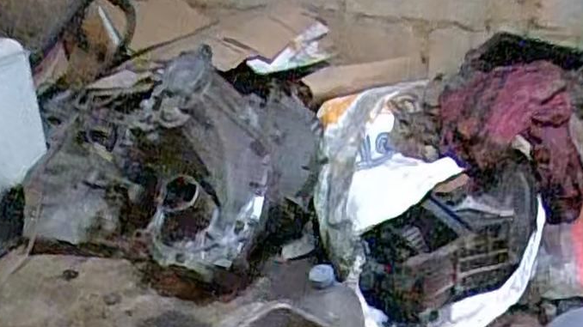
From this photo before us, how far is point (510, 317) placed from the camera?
3.851 ft

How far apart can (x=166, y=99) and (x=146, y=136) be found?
10.1cm

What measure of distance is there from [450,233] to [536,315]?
241 mm

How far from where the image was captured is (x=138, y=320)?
1270mm

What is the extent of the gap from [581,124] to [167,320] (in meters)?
0.886

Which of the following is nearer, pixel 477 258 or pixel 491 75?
pixel 477 258

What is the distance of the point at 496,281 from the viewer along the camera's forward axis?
47.74 inches

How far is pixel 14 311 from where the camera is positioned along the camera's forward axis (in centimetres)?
132.3

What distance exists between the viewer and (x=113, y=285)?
135.4 cm

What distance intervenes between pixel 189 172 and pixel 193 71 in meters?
0.191

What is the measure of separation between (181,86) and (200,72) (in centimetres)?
4.7

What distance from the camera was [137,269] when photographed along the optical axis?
1.377 m

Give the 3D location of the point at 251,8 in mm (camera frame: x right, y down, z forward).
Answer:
(-125, -484, 2034)

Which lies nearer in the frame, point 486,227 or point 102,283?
point 486,227

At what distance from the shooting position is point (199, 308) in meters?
1.294

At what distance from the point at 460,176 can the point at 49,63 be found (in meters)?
1.143

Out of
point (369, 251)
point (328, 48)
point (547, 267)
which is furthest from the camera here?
point (328, 48)

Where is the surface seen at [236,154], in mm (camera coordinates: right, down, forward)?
(-104, -18, 1251)

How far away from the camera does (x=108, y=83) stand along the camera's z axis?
162.7 centimetres

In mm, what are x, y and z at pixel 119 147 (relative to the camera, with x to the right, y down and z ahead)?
(-337, -32, 1279)

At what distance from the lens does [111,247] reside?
1421mm

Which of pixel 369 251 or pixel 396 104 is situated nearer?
pixel 369 251

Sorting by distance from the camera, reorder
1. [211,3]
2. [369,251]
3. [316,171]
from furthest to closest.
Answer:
[211,3]
[316,171]
[369,251]
